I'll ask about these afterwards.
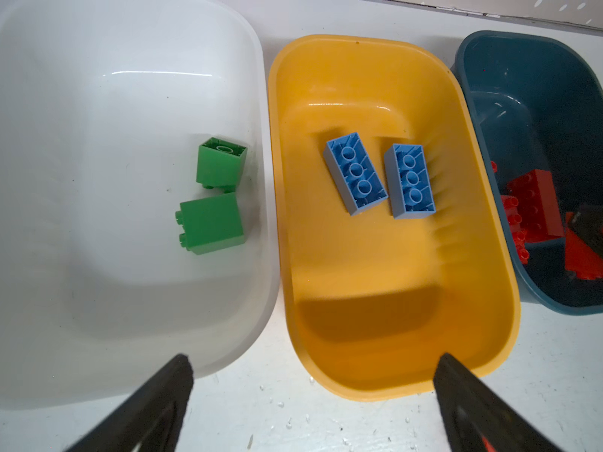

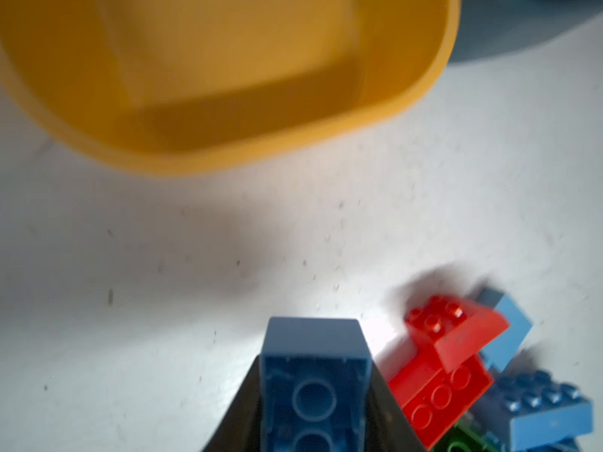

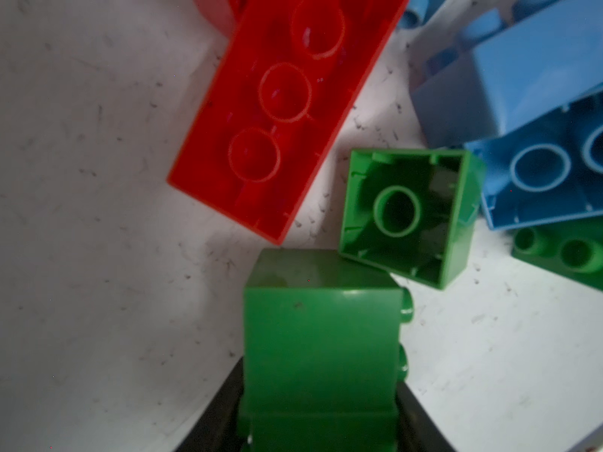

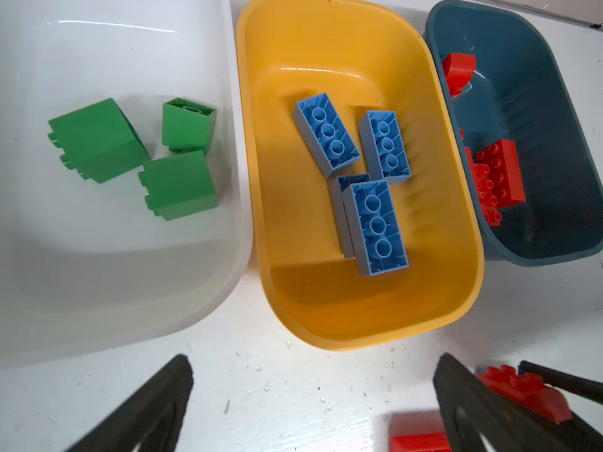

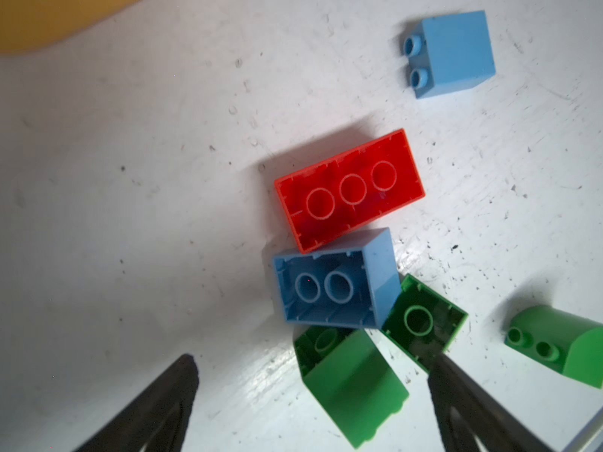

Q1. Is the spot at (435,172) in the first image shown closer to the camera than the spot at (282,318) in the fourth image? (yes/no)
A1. no

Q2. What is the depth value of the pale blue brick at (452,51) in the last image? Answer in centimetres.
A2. ~12.5 centimetres

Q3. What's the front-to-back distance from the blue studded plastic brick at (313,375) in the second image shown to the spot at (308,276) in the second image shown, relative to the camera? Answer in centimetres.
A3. ~9.1 centimetres

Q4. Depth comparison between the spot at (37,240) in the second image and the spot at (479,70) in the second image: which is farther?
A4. the spot at (479,70) in the second image

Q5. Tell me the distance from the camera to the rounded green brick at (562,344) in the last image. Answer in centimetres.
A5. ~12.6 centimetres

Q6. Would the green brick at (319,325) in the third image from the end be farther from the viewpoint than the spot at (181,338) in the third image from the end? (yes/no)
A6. no

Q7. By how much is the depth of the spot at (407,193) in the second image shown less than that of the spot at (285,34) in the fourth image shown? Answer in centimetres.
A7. 4.7 centimetres

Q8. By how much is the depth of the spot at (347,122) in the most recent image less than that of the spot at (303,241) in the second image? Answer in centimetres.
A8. 2.4 centimetres

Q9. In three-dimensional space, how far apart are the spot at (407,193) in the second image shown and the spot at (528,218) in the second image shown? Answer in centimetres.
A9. ~10.1 centimetres

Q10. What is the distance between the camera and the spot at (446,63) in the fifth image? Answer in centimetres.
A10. ~12.4 centimetres

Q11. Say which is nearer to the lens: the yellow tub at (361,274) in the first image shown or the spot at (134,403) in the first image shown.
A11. the spot at (134,403) in the first image shown

